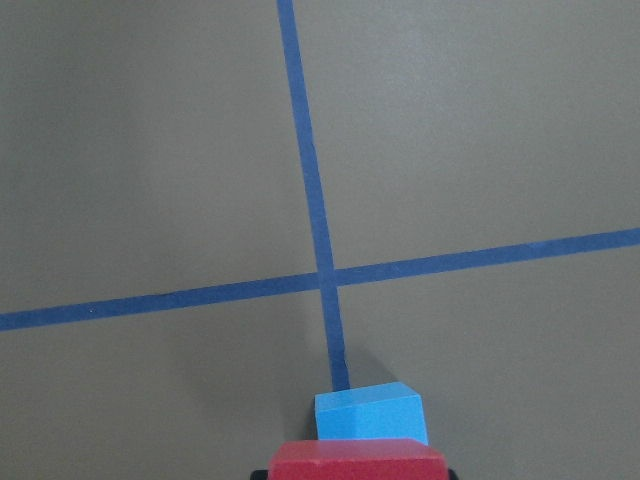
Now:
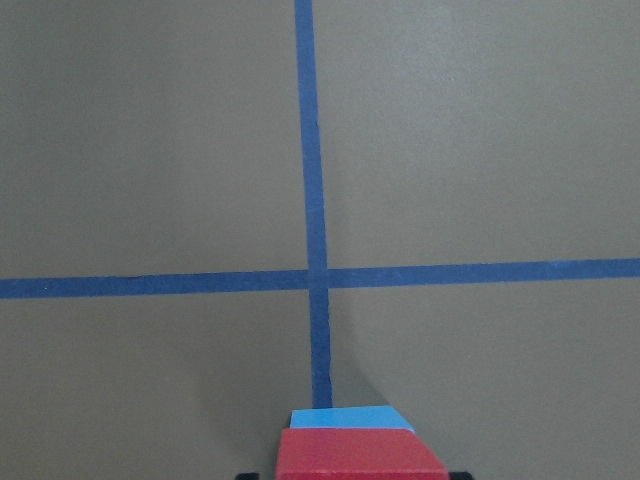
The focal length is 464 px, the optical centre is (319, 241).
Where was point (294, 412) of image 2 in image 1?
[317, 396]
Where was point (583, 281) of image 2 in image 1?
[559, 258]
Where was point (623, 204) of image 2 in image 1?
[588, 187]
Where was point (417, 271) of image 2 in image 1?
[413, 264]
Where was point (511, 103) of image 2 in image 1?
[481, 109]
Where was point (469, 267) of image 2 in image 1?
[458, 256]
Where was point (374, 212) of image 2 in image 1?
[370, 216]
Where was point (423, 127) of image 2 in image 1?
[406, 138]
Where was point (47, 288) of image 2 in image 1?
[93, 310]
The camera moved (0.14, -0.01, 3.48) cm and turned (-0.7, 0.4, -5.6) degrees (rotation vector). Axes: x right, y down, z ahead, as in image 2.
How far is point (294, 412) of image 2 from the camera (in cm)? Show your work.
Match in image 1: (317, 396)
Lens distortion: small
With the camera's turn undone = (317, 396) rotated by (0.7, -0.4, 5.6) degrees = (299, 389)
Disparity in y = 389 - 412 = -23 px
Pixels from centre = 389 - 241 = 148 px
Depth = (focal length * move down - pixels from centre * move ahead) / disparity = (464 * (-0.01) - 148 * 3.48) / (-23) = (-4.64 - 515.04) / (-23) = -519.68 / (-23) = 22.6 cm
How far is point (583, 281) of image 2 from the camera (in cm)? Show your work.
Match in image 1: (559, 258)
Lens distortion: small
With the camera's turn undone = (559, 258) rotated by (0.7, -0.4, 5.6) degrees = (552, 275)
Disparity in x = 552 - 583 = -31 px
Pixels from centre = 552 - 319 = 233 px
Depth = (focal length * move right - pixels from centre * move ahead) / disparity = (464 * 0.14 - 233 * 3.48) / (-31) = (64.96 - 810.84) / (-31) = -745.88 / (-31) = 24.1 cm
